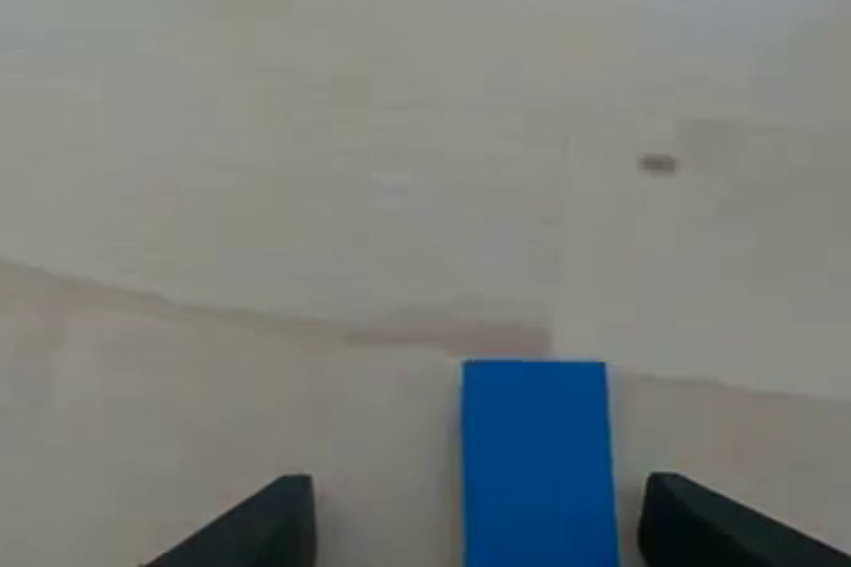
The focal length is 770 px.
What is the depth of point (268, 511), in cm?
9.2
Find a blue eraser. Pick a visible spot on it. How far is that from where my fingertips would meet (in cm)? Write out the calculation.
Where the fingertips would meet: at (485, 513), depth: about 11.0 cm
Blue eraser: at (544, 541), depth: about 10.1 cm
Forward = object depth - fingertip depth = 10.1 - 11.0 = -0.9 cm
Right of the fingertips: about 0.7 cm
Down from the fingertips: about 0.2 cm
Straight-line distance = sqrt(forward^2 + right^2 + down^2) = sqrt((-0.9)^2 + 0.7^2 + 0.2^2) = 1.2 cm
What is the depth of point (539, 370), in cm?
10.7
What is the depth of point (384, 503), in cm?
11.0
